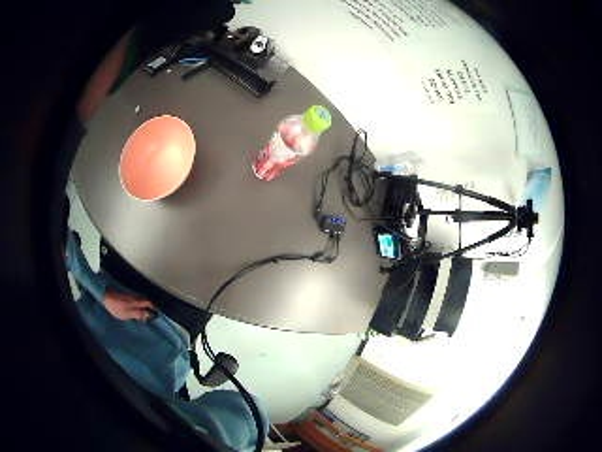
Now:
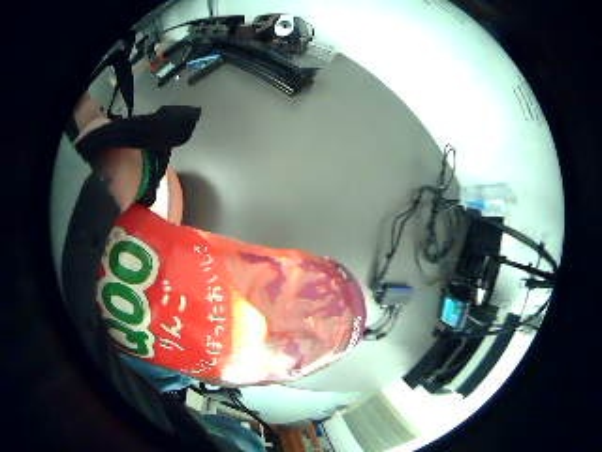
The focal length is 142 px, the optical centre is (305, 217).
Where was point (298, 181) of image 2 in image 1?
[261, 149]
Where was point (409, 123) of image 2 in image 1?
[332, 116]
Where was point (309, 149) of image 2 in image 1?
[267, 131]
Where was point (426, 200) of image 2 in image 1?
[343, 165]
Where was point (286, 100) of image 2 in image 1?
[251, 101]
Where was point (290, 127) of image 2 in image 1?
[255, 118]
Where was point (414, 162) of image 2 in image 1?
[334, 141]
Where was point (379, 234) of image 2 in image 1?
[313, 182]
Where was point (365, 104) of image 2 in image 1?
[302, 105]
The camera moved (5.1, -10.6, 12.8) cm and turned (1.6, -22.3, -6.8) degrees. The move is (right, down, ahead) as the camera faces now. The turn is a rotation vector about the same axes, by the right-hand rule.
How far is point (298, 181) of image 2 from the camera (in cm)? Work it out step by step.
Match in image 1: (261, 149)
Lens distortion: too large to triangulate
Depth by eye ≈ 20.6 cm
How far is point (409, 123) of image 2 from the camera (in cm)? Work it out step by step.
Match in image 1: (332, 116)
Lens distortion: too large to triangulate
Depth by eye ≈ 25.2 cm
